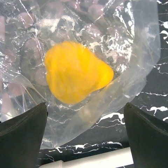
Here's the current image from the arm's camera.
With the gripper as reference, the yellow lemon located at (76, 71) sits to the left.
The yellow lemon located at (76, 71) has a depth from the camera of 195 mm.
